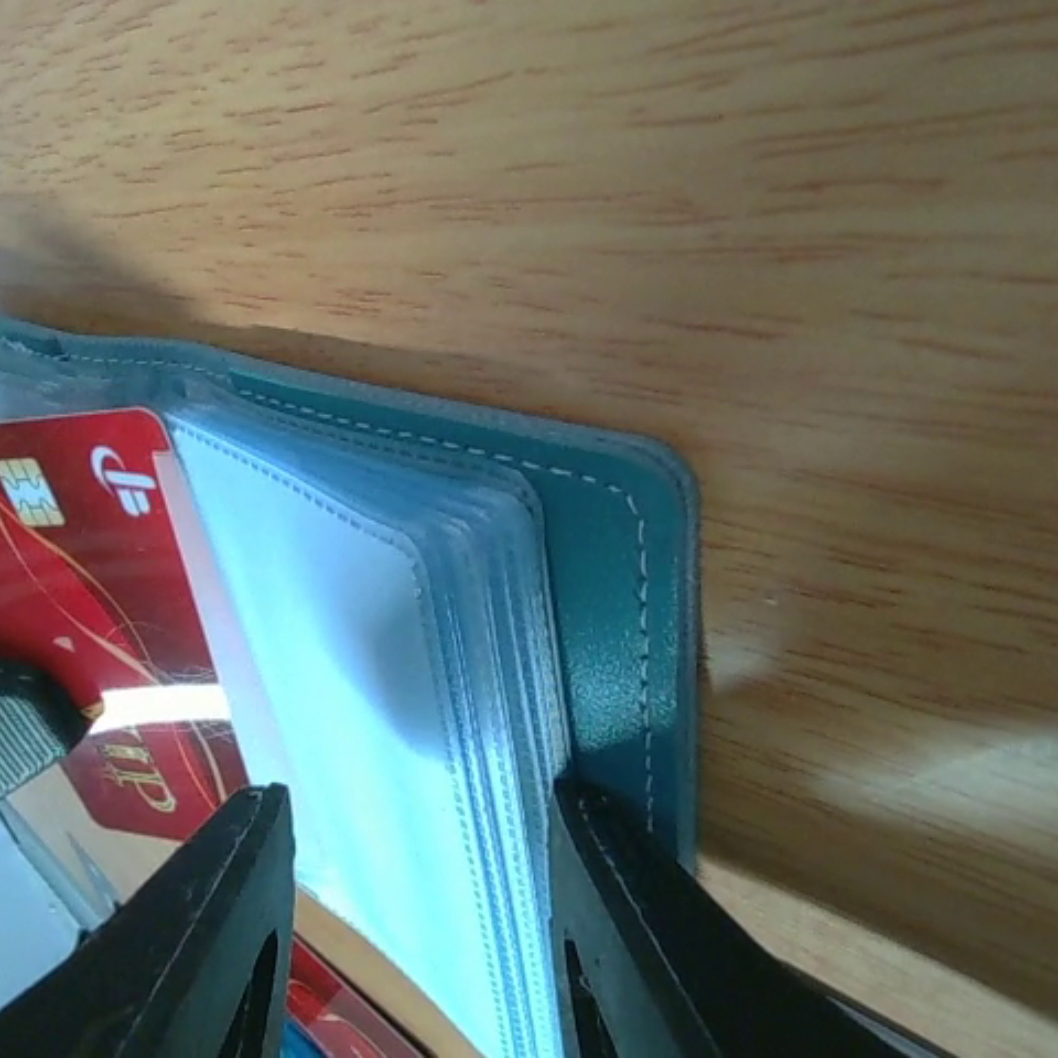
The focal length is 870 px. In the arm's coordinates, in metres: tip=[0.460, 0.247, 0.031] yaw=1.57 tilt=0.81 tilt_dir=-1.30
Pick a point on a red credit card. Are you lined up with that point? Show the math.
Red credit card: at (47, 523)
Where the gripper would land if it went straight down: (443, 809)
Offset right in the image ~ -0.071 m
Offset up in the image ~ 0.008 m
Image right, in the arm's axes = (cos(yaw), sin(yaw)) = (cos(1.57), sin(1.57)) = (0.001, 1.000)
Image up, in the arm's axes = (-sin(yaw), cos(yaw)) = (-1.000, 0.001)
Move = offset right * image right + offset up * image up = -0.071 * (0.001, 1.000) + 0.008 * (-1.000, 0.001) = (-0.008, -0.071) m
New position = tip + move = (0.460, 0.247) + (-0.008, -0.071) = (0.452, 0.176) m
Length of the move = sqrt((-0.008)**2 + (-0.071)**2) = 0.071 m
Lined up (within 0.02 m)? 0.071 >= 0.02, so no
